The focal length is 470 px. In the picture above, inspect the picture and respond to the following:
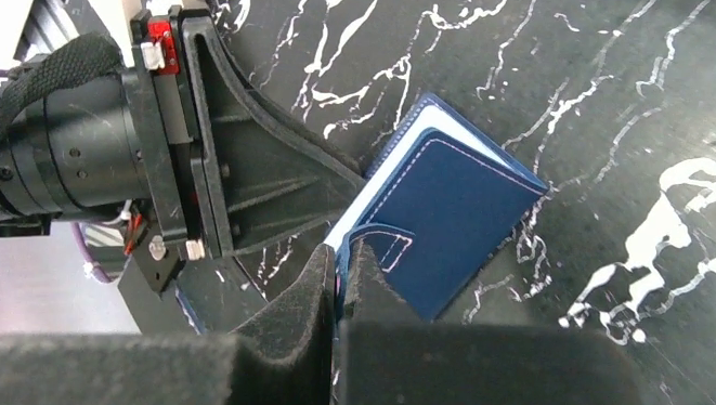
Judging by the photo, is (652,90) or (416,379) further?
(652,90)

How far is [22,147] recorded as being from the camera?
0.589 ft

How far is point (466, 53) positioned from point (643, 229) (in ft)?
0.385

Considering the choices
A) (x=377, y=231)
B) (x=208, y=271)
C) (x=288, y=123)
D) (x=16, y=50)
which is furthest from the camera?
(x=16, y=50)

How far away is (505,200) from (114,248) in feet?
1.209

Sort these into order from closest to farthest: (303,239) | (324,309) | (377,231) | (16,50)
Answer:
(324,309) < (377,231) < (303,239) < (16,50)

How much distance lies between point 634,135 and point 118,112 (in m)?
0.210

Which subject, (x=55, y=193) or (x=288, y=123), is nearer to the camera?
(x=55, y=193)

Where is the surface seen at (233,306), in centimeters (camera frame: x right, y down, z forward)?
(-8.8, 7.4, 33.6)

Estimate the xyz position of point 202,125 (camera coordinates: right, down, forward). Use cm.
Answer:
(-6.0, -3.0, 18.2)

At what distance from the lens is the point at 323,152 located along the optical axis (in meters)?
0.222

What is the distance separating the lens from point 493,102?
0.228m

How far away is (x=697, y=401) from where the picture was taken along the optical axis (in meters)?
0.175

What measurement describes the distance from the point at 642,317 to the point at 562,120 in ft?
0.294

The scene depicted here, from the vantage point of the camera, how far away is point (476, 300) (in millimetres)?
229

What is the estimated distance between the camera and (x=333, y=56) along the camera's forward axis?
289 millimetres

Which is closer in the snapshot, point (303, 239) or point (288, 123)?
point (288, 123)

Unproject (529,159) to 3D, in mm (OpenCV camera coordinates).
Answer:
(80, -20, 217)

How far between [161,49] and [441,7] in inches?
5.76

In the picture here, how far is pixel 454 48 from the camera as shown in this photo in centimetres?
24.2

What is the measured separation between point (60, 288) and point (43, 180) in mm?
371

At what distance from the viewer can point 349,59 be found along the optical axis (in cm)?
28.1

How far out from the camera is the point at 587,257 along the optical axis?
0.200 meters
